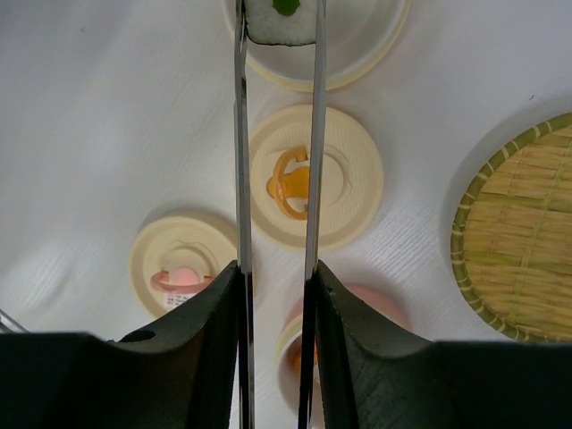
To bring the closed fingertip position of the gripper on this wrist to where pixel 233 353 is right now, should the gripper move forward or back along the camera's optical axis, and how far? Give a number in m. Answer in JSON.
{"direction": "back", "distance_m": 0.031}

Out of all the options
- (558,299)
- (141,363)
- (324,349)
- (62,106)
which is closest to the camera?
(141,363)

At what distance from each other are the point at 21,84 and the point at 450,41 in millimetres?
350

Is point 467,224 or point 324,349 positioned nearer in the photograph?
point 324,349

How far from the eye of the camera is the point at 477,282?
0.867 ft

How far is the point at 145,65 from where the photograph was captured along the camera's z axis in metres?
0.279

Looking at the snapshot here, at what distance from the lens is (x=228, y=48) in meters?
0.266

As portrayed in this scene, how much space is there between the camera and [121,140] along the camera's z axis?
0.300 meters

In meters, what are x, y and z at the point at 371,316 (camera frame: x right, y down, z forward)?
(0.022, 0.025, 0.089)

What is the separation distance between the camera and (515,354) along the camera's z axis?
3.2 cm

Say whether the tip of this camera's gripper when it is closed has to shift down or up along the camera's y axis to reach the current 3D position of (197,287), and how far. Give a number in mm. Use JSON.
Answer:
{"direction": "down", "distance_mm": 40}

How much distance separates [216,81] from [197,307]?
0.733 ft

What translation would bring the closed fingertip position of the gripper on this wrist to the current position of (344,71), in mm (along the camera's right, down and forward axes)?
(40, -111, 68)

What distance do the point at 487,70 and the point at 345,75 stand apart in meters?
0.106

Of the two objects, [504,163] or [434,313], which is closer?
[504,163]

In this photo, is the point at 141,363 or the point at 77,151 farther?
the point at 77,151

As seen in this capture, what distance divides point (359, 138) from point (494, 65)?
10.4 cm

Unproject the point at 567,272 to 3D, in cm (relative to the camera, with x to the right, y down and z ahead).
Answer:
(21.1, 4.1, 25.9)

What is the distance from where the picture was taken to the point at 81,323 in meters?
0.362

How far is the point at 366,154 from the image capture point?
0.254m

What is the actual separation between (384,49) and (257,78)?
0.098 metres

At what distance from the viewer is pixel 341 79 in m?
0.220

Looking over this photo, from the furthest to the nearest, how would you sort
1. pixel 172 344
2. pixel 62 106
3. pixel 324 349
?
pixel 62 106 → pixel 324 349 → pixel 172 344

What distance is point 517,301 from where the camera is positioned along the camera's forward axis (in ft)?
0.872

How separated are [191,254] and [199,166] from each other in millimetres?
75

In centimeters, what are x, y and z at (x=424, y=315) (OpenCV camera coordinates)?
(11.8, 8.3, 29.6)

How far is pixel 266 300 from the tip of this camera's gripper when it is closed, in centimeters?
17.8
